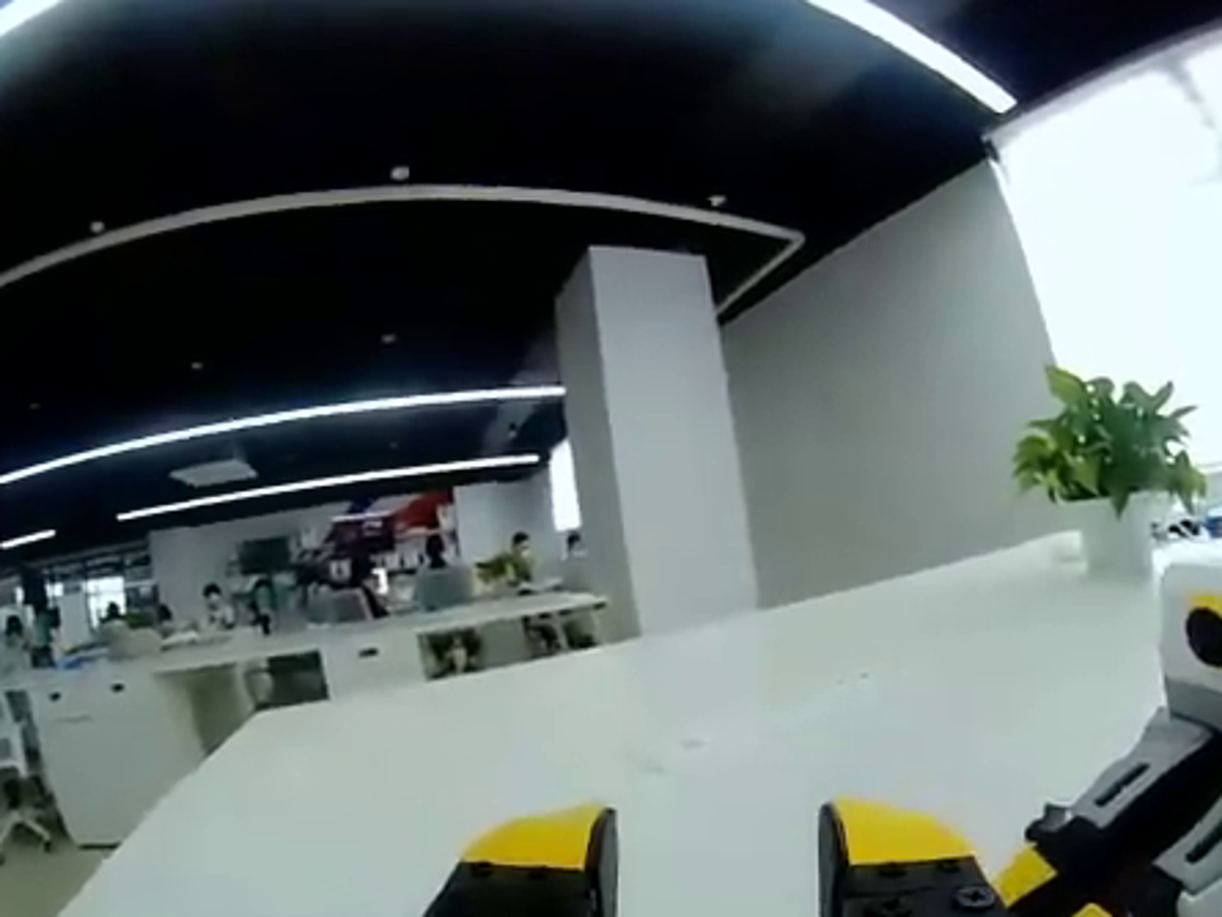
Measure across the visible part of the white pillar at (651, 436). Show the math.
True size ≈ 87.9 cm
Opposite edges: (573, 448), (730, 425)
Size in pixels = √((730 - 573)² + (448 - 425)²) = 159 px
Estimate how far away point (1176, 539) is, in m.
1.00
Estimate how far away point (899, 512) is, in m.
2.99
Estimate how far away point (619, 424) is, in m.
2.85
